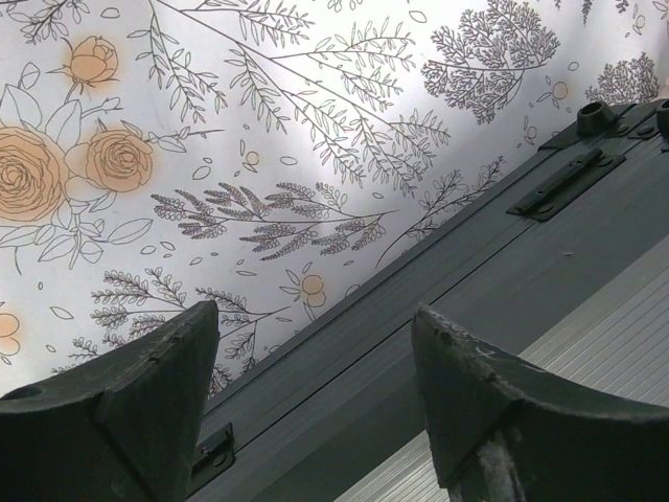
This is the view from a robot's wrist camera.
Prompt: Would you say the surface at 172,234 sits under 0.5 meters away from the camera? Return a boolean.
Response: true

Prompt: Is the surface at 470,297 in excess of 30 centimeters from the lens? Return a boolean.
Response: false

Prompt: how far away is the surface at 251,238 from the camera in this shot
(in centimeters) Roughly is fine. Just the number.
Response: 21

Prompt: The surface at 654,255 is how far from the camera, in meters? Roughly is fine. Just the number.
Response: 0.15

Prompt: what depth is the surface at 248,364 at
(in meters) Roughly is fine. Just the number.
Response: 0.22

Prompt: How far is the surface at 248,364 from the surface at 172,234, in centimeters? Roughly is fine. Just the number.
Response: 7

